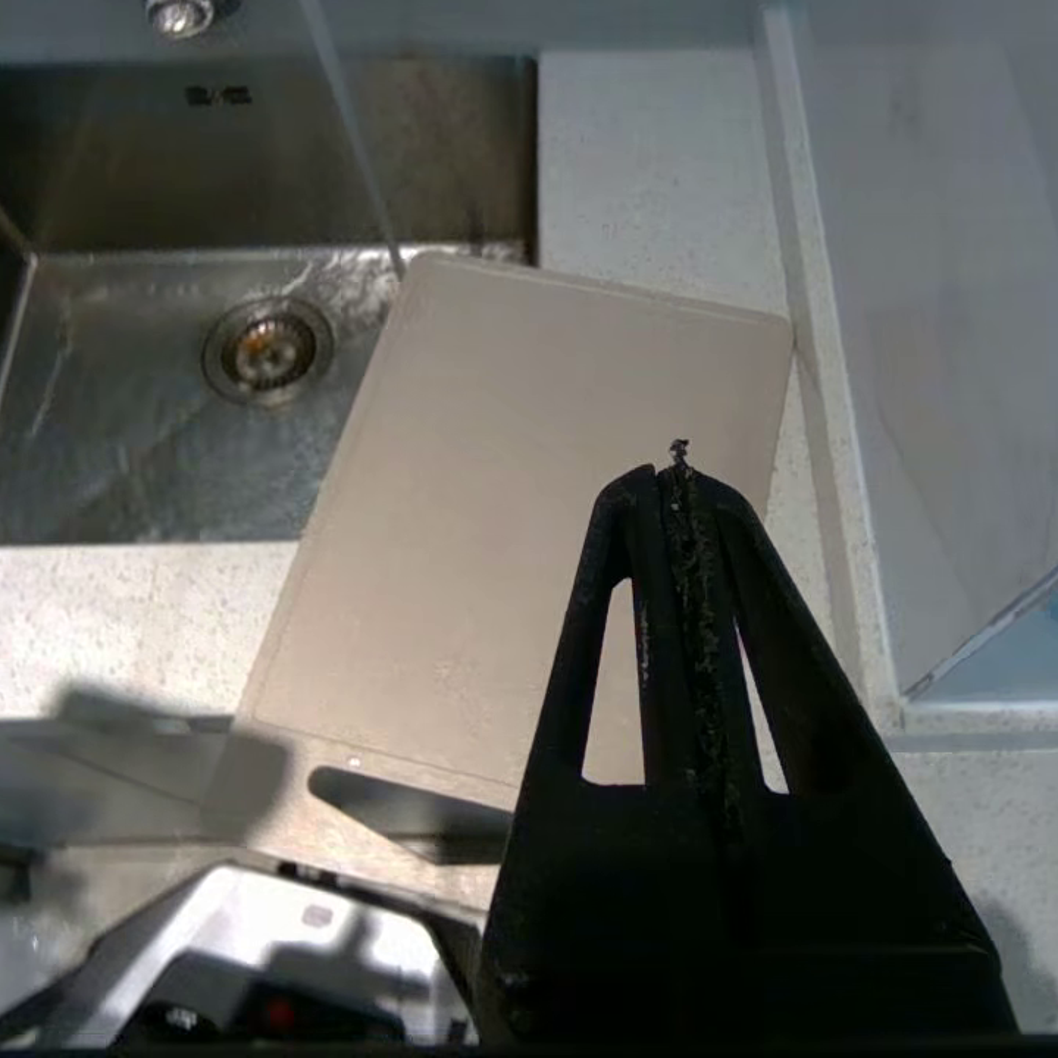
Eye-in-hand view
Operator: Suppose the right side of the image were blacked out. Would the drain be hidden?
[A] no [B] yes
Robot: A
Operator: Should a planner that only sees the right half of the picture be able to grasp the drain?
[A] no [B] yes
Robot: A
